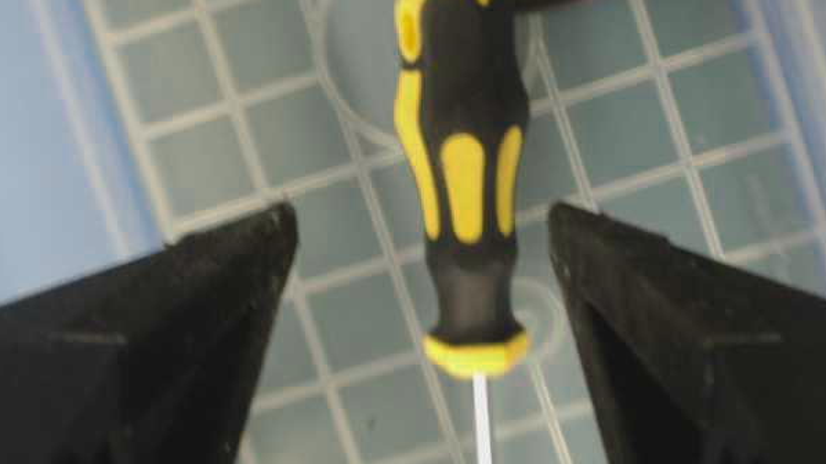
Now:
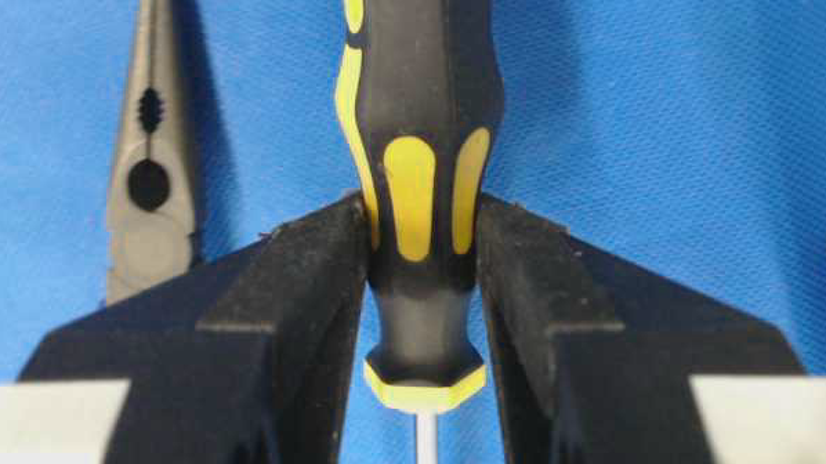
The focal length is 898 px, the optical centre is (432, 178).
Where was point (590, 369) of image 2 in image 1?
on the gripper
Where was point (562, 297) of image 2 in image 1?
on the gripper
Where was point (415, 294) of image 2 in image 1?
moved
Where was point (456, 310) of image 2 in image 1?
moved
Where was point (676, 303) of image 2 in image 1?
on the gripper
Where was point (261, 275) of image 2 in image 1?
on the gripper
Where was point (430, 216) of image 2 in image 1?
moved
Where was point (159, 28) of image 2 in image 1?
out of view
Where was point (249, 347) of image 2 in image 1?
on the gripper
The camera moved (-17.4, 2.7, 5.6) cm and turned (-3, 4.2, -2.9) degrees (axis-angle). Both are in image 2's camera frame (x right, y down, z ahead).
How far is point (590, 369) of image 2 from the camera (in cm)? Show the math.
In image 1: it moves with the camera, so can't triangulate
Depth by eye: about 8.1 cm
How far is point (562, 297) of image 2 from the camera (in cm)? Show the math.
In image 1: it moves with the camera, so can't triangulate
Depth by eye: about 9.8 cm
